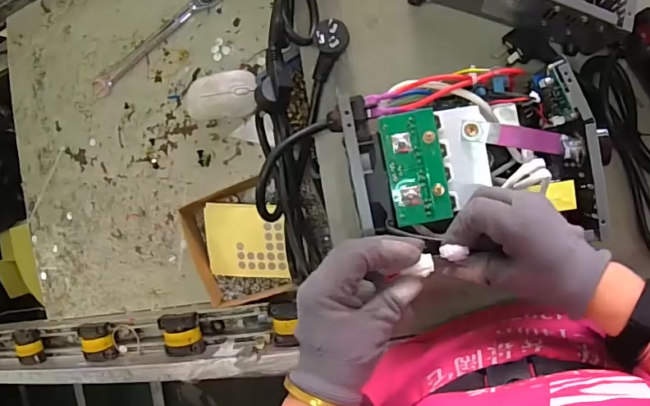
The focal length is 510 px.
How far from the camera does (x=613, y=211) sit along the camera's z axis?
0.47 metres

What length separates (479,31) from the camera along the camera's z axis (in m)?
0.51

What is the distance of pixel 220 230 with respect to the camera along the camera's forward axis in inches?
23.57

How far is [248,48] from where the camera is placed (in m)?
0.61

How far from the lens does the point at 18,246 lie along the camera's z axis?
85.5cm

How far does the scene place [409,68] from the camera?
50.4 centimetres

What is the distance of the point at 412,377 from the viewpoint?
1.300 ft

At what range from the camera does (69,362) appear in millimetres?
624

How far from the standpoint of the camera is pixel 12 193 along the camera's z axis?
0.86 m
